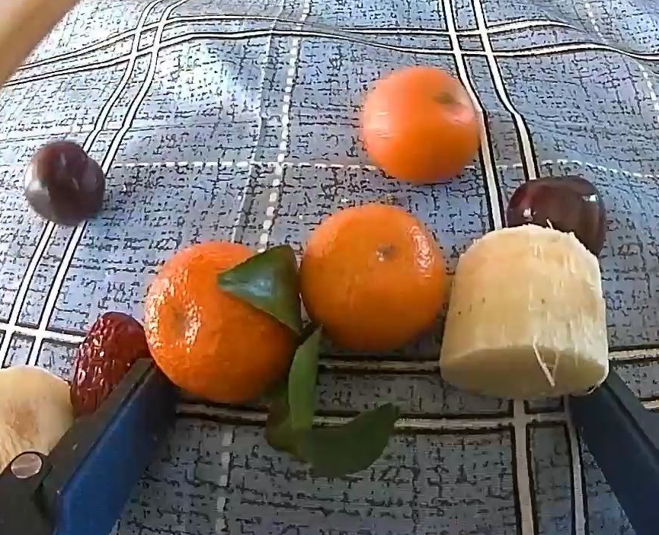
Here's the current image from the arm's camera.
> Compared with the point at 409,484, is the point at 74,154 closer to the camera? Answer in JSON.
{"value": false}
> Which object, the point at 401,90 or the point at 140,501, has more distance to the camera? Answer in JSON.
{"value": "point at 401,90"}
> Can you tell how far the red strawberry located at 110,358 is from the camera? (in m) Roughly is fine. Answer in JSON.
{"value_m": 0.10}
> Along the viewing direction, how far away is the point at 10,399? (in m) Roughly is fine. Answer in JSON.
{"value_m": 0.08}
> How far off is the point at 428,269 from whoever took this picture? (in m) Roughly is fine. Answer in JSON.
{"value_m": 0.10}
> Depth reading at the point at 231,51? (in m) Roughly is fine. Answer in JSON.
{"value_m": 0.18}
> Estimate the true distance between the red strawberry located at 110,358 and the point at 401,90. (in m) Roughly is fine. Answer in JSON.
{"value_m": 0.11}
